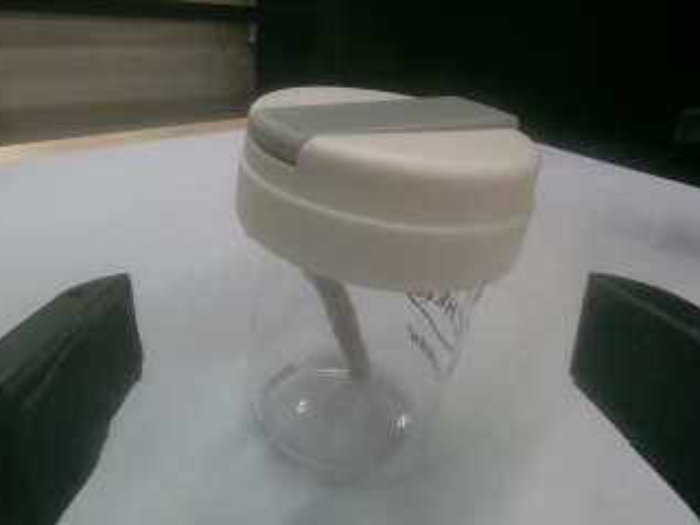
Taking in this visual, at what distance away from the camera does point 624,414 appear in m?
0.09

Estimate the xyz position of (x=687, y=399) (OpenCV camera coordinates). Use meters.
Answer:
(0.050, 0.020, 0.075)

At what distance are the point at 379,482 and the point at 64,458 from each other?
12.4cm

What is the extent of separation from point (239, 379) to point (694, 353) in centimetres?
16.0

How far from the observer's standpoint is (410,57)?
945mm

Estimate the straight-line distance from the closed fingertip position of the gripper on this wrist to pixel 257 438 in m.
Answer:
0.09

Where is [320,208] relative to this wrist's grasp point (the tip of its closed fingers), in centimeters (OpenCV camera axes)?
(-0.6, -1.9, -1.0)

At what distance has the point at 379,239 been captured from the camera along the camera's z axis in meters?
0.10

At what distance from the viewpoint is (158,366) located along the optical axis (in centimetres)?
19.5

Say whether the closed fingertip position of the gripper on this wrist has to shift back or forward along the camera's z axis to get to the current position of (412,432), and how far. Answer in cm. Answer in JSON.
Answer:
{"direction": "forward", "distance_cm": 4.8}

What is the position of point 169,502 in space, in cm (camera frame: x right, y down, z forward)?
(-5.8, 7.7, 14.7)

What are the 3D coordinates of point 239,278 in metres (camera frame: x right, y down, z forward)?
(-0.062, 0.009, 0.261)

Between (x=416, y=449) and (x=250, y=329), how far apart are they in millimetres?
94

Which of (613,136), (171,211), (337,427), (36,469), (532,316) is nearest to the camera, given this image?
(36,469)

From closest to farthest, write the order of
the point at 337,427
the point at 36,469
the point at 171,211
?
the point at 36,469
the point at 337,427
the point at 171,211

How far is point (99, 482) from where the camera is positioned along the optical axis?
5.80 inches

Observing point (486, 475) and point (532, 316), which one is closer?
point (486, 475)

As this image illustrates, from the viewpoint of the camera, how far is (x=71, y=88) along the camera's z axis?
53.22 inches

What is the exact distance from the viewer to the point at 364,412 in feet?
0.47

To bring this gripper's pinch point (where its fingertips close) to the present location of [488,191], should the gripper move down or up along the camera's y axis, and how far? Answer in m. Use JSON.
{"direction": "up", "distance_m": 0.023}

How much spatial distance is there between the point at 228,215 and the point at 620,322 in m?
0.28

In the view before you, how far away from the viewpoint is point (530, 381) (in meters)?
0.23

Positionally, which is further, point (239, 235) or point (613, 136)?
point (613, 136)

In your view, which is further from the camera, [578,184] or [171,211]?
[578,184]

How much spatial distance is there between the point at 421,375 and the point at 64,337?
96mm

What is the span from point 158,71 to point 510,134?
5.553 feet

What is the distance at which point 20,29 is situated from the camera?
1194mm
